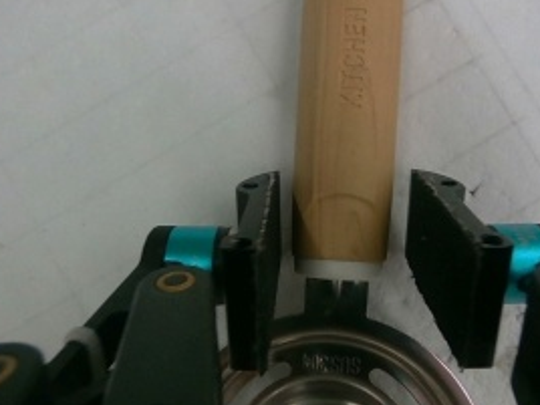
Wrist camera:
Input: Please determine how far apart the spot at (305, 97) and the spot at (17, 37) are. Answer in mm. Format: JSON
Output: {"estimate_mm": 79}
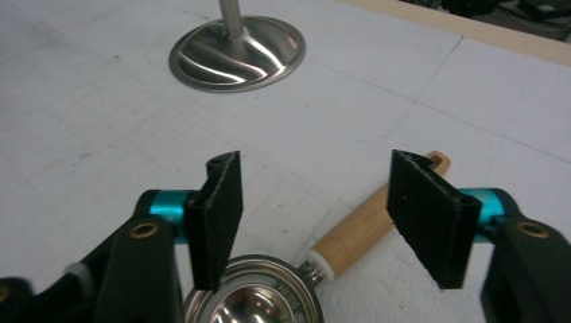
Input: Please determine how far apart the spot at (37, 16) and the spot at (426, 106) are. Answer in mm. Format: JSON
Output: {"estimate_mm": 505}
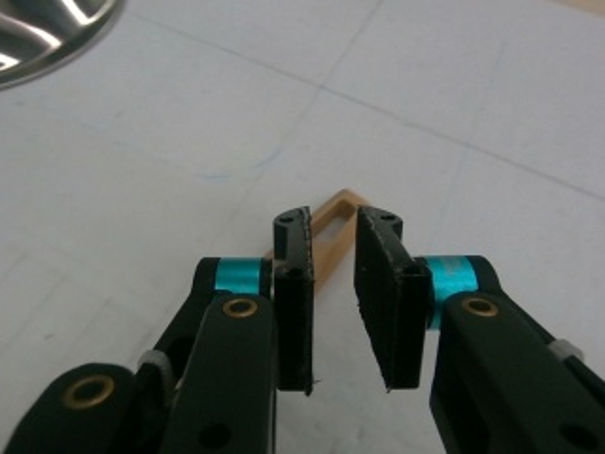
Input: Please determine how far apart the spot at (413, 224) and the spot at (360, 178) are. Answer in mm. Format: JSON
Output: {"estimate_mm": 29}
